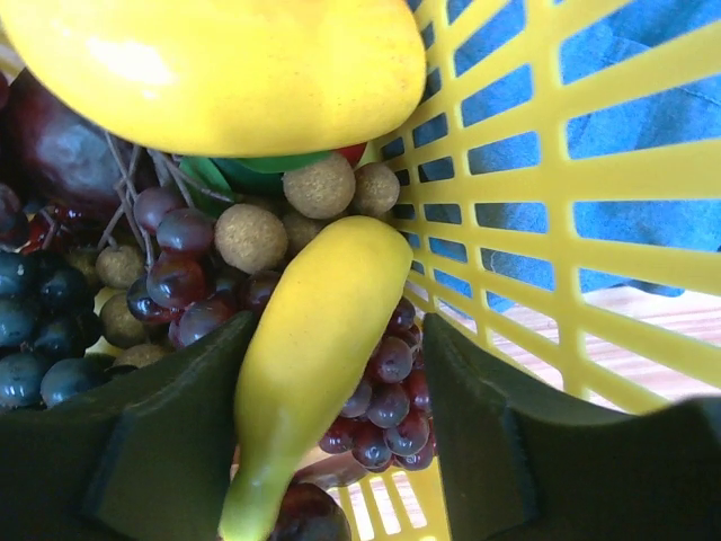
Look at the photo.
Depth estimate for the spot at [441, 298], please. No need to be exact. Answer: 20 cm
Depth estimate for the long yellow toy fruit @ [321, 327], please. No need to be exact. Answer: 12 cm
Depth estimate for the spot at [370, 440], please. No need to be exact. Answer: 18 cm
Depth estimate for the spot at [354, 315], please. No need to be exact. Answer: 13 cm
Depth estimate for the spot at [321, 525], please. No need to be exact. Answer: 19 cm
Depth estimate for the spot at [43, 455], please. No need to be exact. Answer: 5 cm
